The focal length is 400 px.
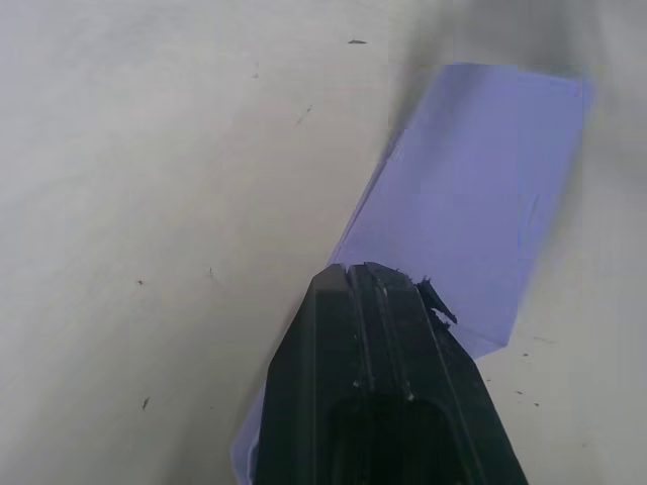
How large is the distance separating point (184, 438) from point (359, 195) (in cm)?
7.8

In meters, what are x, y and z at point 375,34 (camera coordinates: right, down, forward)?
(0.021, -0.085, 0.162)

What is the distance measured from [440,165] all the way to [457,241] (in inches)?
0.98

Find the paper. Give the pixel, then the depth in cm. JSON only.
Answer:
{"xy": [476, 192], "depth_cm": 10.7}

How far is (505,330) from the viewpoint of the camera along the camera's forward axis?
0.307 ft

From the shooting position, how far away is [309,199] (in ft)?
0.390

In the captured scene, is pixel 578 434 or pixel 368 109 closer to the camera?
pixel 578 434

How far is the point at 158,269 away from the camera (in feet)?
0.350

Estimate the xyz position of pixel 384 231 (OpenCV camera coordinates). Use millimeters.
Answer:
(16, -3, 105)

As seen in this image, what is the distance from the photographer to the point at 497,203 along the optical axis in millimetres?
106

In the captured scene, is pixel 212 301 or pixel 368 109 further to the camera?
pixel 368 109

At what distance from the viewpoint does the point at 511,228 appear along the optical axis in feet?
0.339

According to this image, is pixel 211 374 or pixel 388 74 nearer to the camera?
pixel 211 374

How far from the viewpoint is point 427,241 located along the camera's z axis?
0.101 metres

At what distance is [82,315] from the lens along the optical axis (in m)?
0.099

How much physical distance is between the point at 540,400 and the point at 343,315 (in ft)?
0.215

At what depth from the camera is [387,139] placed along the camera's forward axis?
0.130 meters
